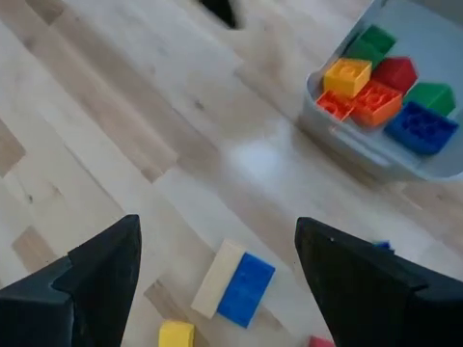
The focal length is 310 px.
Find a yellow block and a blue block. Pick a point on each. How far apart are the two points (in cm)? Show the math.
Yellow block: at (348, 73), depth ≈ 30.3 cm
Blue block: at (255, 271), depth ≈ 30.4 cm
Gap in the image plane ≈ 21.3 cm
Depth gap = 30.4 − 30.3 = 0.1 cm
Straight-line distance = √(gap in the image plane² + depth gap²) = √(21.3² + 0.1²) = 21.3 cm
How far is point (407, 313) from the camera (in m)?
0.059
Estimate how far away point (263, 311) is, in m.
0.311
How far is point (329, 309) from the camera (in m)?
0.086
